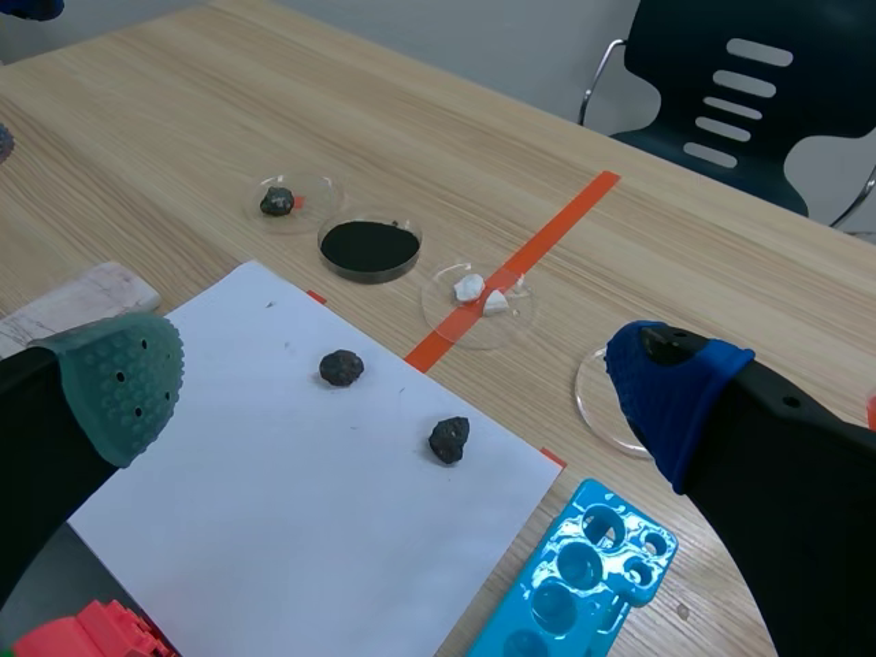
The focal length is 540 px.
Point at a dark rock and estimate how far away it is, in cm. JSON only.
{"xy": [448, 437], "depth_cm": 33.2}
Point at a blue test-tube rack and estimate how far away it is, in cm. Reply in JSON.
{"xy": [600, 561], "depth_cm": 23.5}
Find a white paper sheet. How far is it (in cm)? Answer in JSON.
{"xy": [290, 523], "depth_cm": 31.0}
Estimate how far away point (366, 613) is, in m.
0.282
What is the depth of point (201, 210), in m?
0.484
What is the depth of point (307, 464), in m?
0.334
